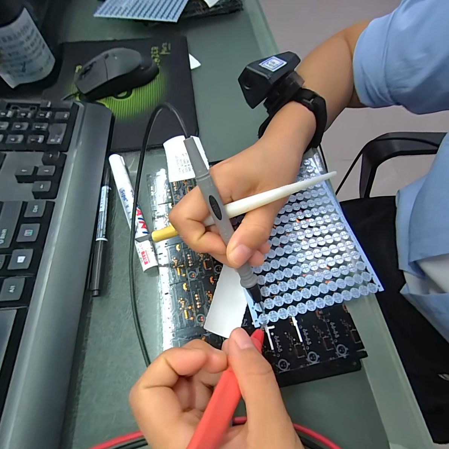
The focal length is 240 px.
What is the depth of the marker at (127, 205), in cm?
24.2
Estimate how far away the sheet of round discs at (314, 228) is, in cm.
23.0
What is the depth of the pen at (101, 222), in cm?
23.9
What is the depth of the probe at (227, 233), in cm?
16.4
